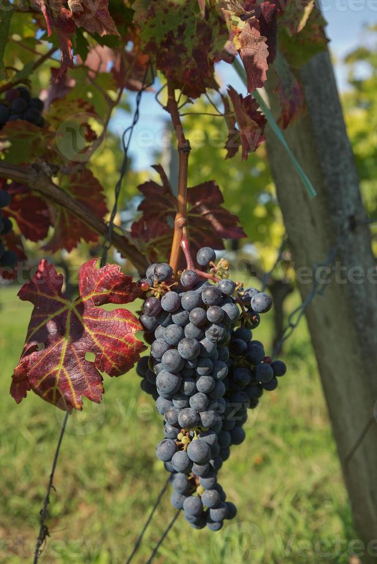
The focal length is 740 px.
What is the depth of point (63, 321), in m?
0.516
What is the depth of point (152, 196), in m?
0.612
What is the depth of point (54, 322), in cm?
51.6
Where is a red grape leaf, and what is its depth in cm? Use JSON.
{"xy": [76, 335], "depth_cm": 51.4}
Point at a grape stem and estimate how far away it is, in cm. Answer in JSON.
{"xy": [181, 177], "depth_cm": 54.7}
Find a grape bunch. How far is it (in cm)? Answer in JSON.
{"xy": [202, 378], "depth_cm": 50.5}
